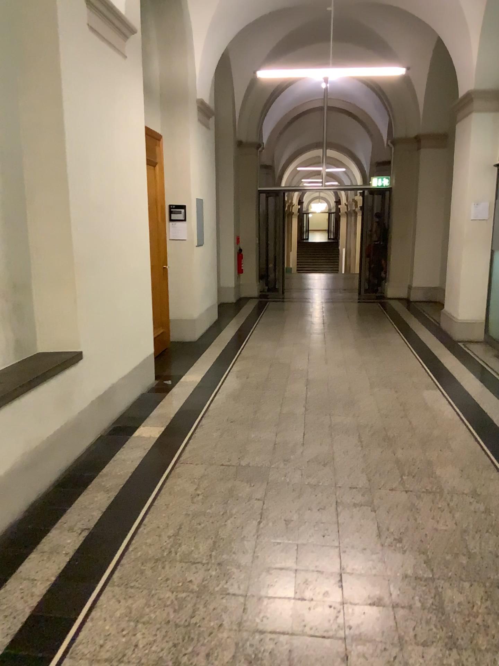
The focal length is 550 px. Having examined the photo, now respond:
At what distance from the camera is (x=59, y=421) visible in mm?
3373

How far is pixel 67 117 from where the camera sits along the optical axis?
3.45m

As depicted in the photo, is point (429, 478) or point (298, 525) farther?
point (429, 478)

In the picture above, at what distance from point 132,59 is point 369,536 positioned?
402 centimetres

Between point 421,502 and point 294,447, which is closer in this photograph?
point 421,502

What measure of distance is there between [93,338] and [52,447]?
0.89 metres

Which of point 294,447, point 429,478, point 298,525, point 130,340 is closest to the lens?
point 298,525

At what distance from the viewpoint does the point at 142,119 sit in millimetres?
4996

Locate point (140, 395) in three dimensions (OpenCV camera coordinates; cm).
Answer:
(-95, 61, 484)

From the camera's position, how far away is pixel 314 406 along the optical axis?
15.1 feet

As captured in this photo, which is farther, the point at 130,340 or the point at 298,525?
the point at 130,340

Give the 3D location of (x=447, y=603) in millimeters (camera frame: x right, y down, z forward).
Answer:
(810, 1132, 2256)

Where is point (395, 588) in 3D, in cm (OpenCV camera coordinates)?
(62, 111, 235)

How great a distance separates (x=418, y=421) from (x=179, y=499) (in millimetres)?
2038

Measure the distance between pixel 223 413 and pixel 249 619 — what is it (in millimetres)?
2311

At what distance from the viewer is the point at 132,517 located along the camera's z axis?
291 centimetres

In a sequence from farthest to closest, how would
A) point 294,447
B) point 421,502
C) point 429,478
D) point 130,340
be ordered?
point 130,340
point 294,447
point 429,478
point 421,502

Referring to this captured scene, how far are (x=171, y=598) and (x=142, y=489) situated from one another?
3.26ft

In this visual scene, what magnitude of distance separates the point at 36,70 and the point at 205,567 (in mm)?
2929

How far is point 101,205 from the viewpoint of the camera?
401cm

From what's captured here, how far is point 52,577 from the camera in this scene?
242cm

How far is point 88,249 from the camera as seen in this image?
3814mm

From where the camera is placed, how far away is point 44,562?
2.53 metres
